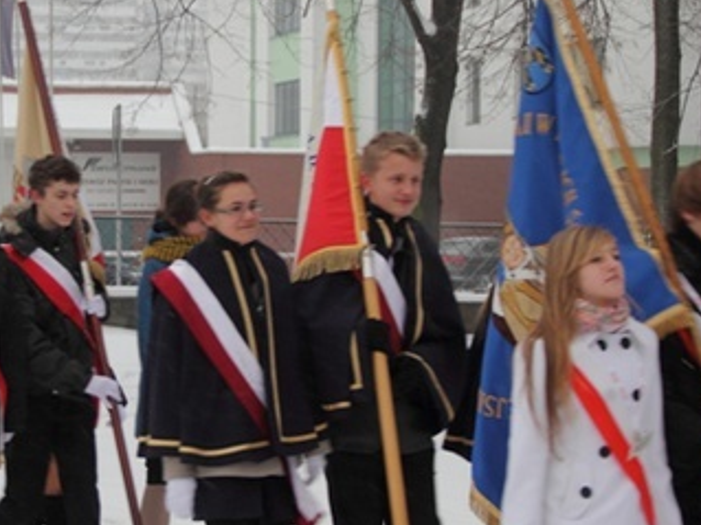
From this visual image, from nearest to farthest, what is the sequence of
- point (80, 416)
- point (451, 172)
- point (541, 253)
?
1. point (541, 253)
2. point (80, 416)
3. point (451, 172)

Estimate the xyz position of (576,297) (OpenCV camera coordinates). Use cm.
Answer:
(62, 10, 457)

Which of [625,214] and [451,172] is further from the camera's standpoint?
[451,172]

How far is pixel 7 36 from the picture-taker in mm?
30068

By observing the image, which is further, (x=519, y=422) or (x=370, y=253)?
(x=370, y=253)

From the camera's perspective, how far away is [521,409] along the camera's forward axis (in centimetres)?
459

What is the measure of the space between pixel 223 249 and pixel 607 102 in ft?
4.49

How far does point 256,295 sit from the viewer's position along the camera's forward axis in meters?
5.55

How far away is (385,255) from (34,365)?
166 cm

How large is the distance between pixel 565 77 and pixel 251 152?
1362 inches

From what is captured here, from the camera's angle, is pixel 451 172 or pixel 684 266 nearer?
pixel 684 266

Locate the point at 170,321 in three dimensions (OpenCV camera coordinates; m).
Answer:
(-0.61, 0.20, 5.47)

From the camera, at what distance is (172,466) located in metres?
5.46

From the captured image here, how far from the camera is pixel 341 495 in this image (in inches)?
221

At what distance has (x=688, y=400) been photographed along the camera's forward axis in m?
4.92

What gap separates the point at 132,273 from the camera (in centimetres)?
2730

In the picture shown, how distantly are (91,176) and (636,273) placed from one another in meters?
37.4

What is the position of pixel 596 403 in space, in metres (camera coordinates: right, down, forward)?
(0.67, 0.38, 4.53)

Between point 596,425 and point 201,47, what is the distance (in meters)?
14.4

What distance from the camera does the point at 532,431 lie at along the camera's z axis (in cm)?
455

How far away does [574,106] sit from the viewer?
18.1 ft

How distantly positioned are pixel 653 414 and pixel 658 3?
29.9ft

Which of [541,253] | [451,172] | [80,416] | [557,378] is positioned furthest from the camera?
[451,172]
